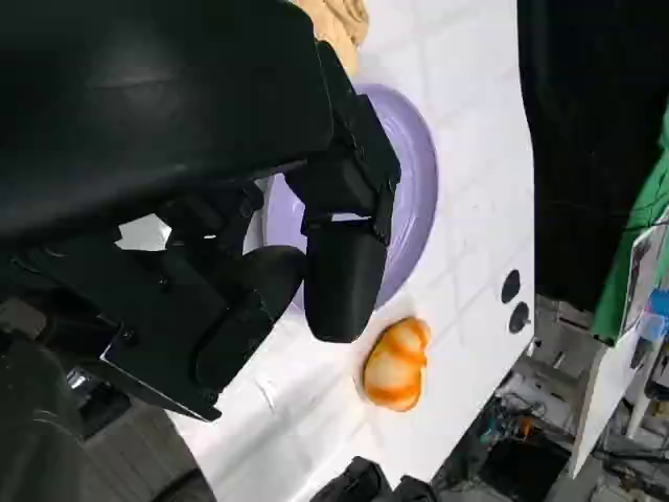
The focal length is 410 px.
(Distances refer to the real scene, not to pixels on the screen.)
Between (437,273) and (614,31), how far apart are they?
497mm

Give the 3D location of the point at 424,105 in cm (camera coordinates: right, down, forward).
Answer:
(8.3, -14.5, 40.1)

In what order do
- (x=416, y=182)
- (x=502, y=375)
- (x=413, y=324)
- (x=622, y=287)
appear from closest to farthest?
(x=416, y=182), (x=413, y=324), (x=502, y=375), (x=622, y=287)

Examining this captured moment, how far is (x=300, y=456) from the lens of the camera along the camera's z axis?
1.344 ft

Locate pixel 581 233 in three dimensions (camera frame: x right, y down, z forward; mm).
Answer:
(511, -40, 864)

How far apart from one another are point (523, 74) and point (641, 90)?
7.39 inches

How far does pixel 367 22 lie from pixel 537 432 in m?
2.177

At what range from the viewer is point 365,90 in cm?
31.3

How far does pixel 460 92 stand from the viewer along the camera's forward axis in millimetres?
434

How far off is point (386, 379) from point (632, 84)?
2.054ft

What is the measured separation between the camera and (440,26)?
1.269 ft

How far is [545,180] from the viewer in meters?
0.848

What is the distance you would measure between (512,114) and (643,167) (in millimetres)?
371

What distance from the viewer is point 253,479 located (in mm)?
372

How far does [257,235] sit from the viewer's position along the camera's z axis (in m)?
0.302

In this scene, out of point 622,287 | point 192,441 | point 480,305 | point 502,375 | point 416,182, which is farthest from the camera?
point 622,287

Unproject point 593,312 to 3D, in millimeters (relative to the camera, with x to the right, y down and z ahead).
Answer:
(587, 139, 948)

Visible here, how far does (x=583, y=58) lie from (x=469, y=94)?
0.375 metres

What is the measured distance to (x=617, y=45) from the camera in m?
0.636

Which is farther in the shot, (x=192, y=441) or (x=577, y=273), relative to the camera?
(x=577, y=273)

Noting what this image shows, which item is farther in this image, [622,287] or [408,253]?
[622,287]

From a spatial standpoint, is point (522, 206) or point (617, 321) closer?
point (522, 206)

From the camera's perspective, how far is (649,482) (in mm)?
2169
